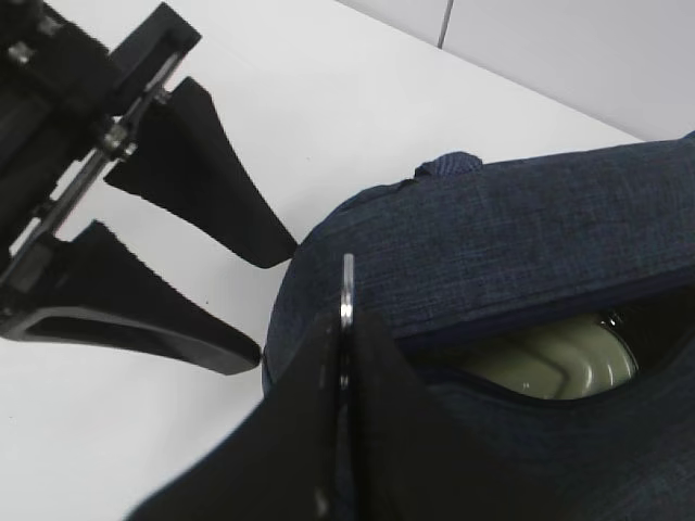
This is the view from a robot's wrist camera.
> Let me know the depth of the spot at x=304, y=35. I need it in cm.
Maybe 61.6 centimeters.
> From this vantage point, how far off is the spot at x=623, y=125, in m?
I'd say 0.546 meters.
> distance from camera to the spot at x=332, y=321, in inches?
About 4.4 inches from the camera.
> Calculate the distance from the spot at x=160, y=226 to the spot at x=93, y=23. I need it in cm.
I'd say 33.6 centimeters.
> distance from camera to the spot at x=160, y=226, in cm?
Somewhere near 42.3 centimeters.
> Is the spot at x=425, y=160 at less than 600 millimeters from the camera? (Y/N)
Y
